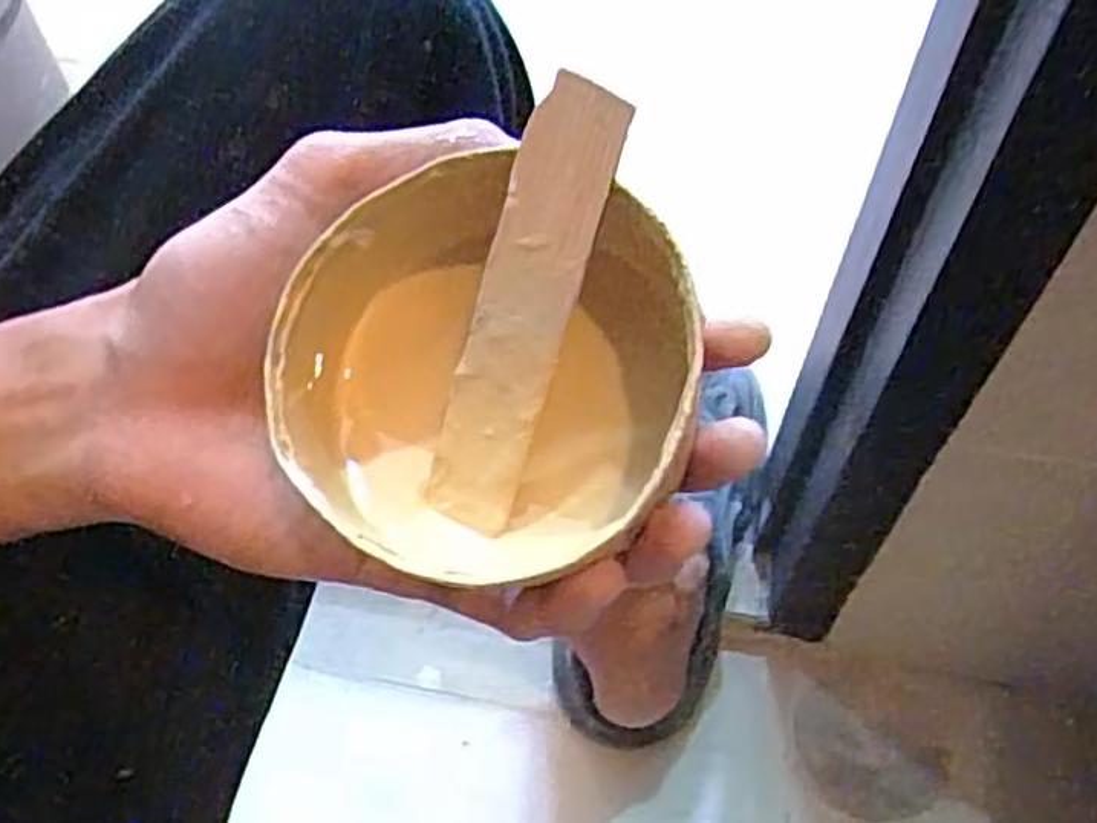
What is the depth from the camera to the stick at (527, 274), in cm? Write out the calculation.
Edge pixels: (592, 80), (456, 521)
Physical size across the line of sight ≈ 9.3 cm
Size in pixels = √((592 - 456)² + (521 - 80)²) = 461 px
Focal length ≈ 1020 px
Depth = focal length · physical size / size in pixels = 1020 · 9.3 / 461 = 20.6 cm
